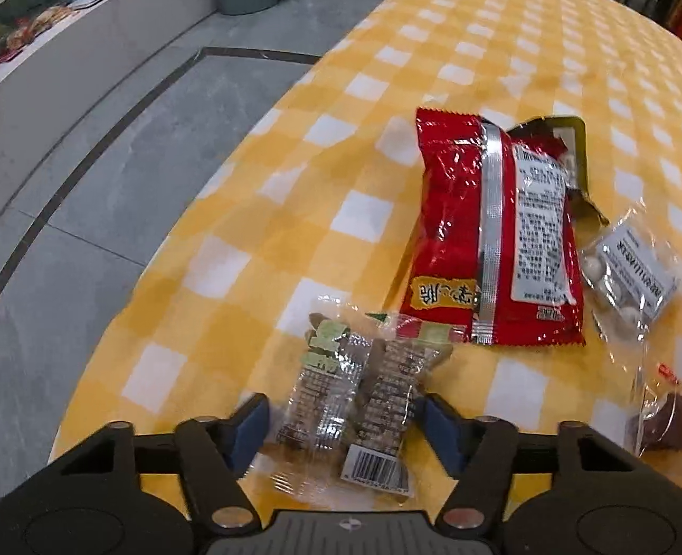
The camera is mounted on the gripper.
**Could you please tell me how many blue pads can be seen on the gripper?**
Two blue pads can be seen on the gripper.

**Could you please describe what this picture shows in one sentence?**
A black gripper with blue pads is positioned around a clear packet on a yellow-and-white checked tablecloth, with a shiny red bag and other small packets nearby and a grey tiled floor to the left.

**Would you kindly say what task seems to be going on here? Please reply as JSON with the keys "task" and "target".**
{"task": "picking up a packaged item from a table", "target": "clear packet with brownish contents between the gripper fingers"}

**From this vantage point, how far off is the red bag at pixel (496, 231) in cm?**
16.2

